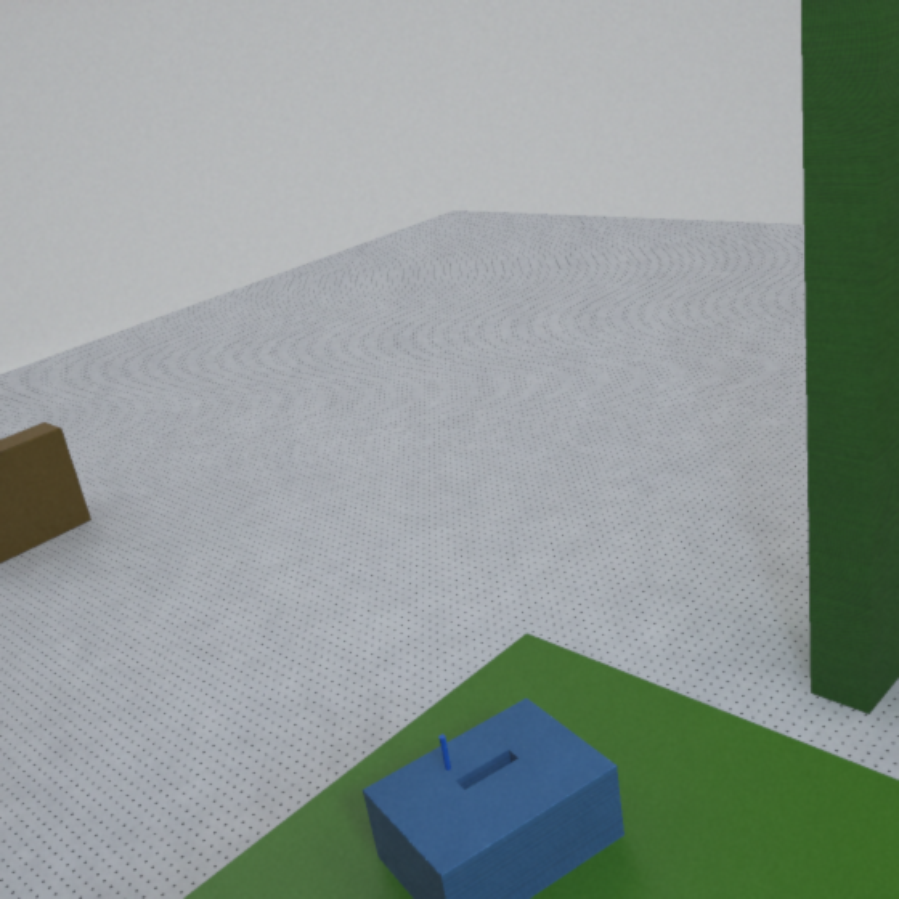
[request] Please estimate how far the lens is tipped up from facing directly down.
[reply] 66°.
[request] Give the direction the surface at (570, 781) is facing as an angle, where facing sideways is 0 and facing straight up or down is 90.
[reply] 89°.
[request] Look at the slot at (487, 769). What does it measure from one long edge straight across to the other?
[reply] 0.012m.
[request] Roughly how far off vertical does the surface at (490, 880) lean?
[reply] 0°.
